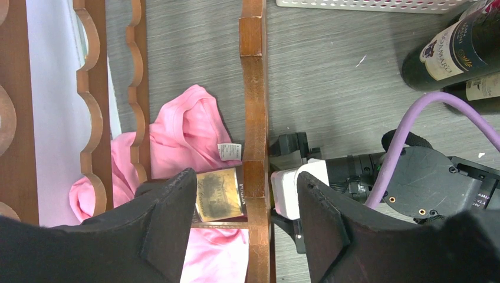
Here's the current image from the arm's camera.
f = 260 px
### Is a leftward sweep from the image centre the one that risks meeting the bottle seen at (459,57)?
no

### Which way should the bottle seen at (459,57) slide to get farther from the centre of the photo, right or left?
right

